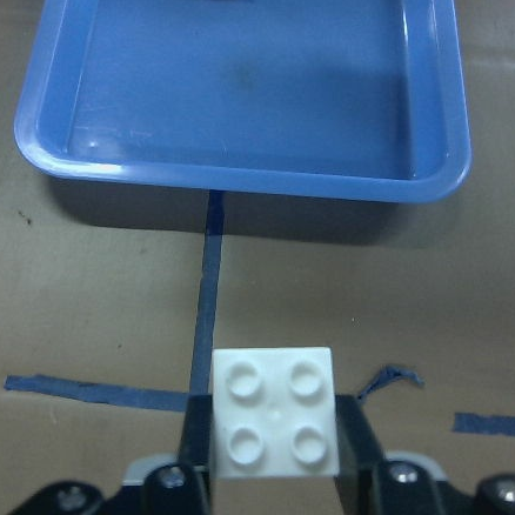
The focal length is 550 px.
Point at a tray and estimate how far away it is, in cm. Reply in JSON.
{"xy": [241, 174], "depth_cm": 30.0}
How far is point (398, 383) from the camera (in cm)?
29.2
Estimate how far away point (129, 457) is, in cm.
27.4
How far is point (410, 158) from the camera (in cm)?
34.2
